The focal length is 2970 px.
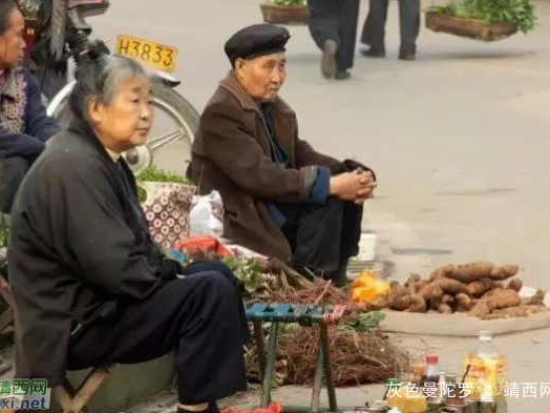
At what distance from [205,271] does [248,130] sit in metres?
3.14

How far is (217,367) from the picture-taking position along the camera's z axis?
874cm

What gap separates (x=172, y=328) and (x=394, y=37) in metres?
22.8

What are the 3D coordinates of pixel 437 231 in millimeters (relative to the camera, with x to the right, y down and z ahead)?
(875, 136, 16053)

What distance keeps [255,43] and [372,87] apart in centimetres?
1349

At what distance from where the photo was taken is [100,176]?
340 inches

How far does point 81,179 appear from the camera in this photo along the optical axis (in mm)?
8583

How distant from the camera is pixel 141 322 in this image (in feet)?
28.7

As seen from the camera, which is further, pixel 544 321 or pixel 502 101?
pixel 502 101

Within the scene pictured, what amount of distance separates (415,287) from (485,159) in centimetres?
714

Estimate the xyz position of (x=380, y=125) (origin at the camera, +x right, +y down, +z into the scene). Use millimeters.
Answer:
(792, -606, 22318)

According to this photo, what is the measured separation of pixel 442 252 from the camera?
15.1 meters

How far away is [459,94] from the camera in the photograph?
2491 centimetres

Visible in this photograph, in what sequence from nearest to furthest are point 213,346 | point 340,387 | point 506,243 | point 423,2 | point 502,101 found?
point 213,346
point 340,387
point 506,243
point 502,101
point 423,2

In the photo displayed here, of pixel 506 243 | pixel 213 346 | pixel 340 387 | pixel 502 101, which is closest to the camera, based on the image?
pixel 213 346

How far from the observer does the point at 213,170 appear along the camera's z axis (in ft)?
41.4

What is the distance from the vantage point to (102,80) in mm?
8933

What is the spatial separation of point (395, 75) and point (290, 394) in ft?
52.5

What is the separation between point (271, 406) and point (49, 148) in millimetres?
1005

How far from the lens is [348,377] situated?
11082mm

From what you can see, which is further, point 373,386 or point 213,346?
point 373,386

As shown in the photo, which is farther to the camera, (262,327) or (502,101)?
(502,101)

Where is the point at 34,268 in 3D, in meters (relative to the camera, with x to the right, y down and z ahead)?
(-0.70, 0.18, 8.67)
